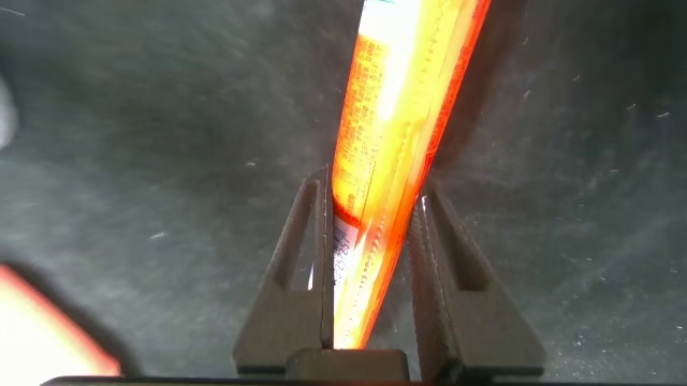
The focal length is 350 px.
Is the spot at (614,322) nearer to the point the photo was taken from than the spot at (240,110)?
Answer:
Nope
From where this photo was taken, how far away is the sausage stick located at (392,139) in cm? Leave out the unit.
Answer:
9.1
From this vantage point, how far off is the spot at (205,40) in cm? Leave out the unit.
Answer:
10.8
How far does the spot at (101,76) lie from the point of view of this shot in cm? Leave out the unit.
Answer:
11.8
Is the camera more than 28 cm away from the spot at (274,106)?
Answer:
Nope
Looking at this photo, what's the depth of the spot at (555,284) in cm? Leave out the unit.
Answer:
14.2
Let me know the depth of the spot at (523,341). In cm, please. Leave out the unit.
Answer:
7.0
